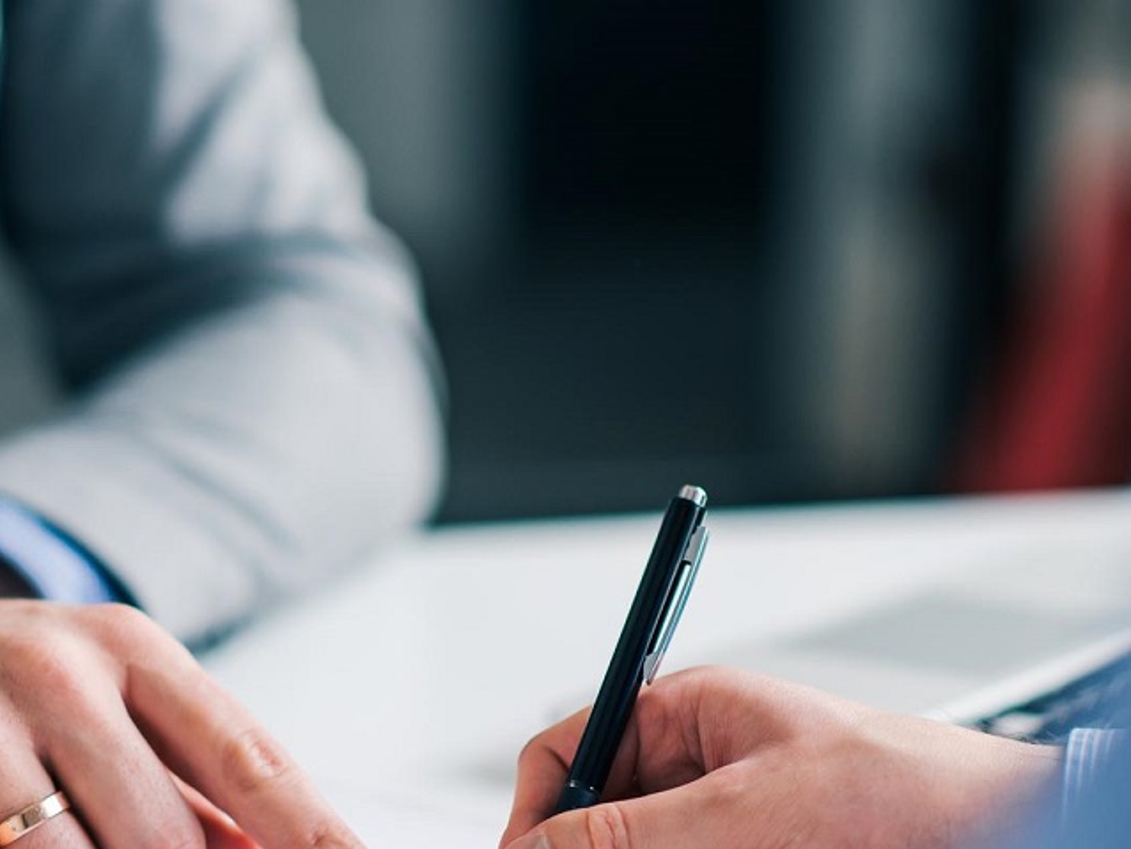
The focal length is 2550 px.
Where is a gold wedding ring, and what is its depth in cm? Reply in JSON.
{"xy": [25, 821], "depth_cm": 60.1}
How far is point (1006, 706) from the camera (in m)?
0.750
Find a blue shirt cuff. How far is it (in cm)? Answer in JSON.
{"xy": [9, 541], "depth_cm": 79.3}
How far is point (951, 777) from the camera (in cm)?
57.9
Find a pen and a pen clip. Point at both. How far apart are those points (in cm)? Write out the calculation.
Pen: at (624, 681), depth ≈ 59.7 cm
Pen clip: at (674, 603), depth ≈ 59.4 cm
Difference in the image plane ≈ 2.1 cm
Depth difference = 59.7 - 59.4 = 0.3 cm
Total distance = √(difference in the image plane² + depth difference²) = √(2.1² + 0.3²) = 2.1 cm
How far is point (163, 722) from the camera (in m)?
0.627
